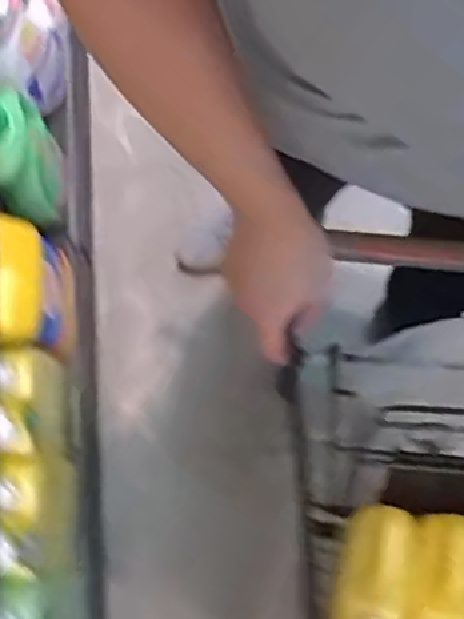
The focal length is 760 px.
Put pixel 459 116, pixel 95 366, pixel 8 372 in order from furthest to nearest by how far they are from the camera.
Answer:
pixel 95 366
pixel 8 372
pixel 459 116

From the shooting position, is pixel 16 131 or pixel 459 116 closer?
pixel 459 116

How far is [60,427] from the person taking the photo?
4.248 ft

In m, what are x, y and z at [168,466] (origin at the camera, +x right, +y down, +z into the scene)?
(-0.120, 0.301, 1.489)

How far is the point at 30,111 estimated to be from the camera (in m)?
1.404

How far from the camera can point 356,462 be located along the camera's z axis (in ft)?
2.882

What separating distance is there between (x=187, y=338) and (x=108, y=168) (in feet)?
1.746

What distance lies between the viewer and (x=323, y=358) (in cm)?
66.8

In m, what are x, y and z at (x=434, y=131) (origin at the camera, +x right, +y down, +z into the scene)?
(0.125, -0.111, 0.456)

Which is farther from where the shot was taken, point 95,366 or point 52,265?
point 95,366

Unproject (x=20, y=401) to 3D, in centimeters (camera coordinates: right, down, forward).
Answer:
(-31.9, 13.8, 118.0)

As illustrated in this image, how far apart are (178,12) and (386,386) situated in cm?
36.0

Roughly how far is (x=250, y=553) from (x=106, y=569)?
0.261 metres

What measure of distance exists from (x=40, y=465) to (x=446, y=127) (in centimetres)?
94.1

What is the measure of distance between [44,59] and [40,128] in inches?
6.40

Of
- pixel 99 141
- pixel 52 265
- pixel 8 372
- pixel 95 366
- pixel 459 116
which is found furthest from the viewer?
pixel 99 141

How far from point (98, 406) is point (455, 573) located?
835mm

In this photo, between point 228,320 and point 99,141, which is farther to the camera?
point 99,141

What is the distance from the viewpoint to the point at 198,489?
1.478 meters

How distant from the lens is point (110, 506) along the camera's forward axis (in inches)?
57.23

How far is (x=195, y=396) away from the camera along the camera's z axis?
154.0 centimetres

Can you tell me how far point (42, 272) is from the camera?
1291mm

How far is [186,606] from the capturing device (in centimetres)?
138.6
